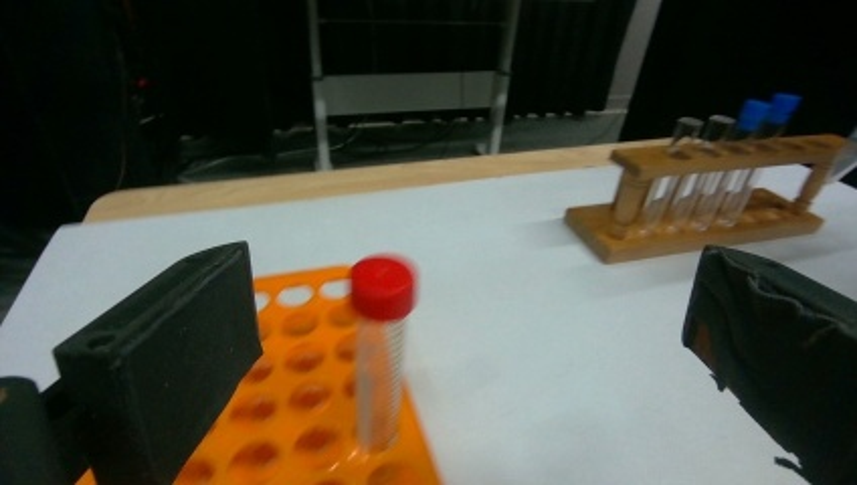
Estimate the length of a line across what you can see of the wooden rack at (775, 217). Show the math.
Physical span ~ 23.7 cm
Edge pixels: (567, 209), (819, 191)
Apparent span = sqrt((819 - 567)**2 + (209 - 191)**2) = 253 px
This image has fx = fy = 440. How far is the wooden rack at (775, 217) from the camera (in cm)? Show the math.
Depth = focal length * physical span / apparent span = 440 * 23.7 / 253 = 41.2 cm
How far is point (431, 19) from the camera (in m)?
1.864
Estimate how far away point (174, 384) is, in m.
0.064
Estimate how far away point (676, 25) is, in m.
1.344
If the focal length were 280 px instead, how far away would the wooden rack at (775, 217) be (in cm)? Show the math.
Depth = focal length * physical span / apparent span = 280 * 23.7 / 253 = 26.2 cm
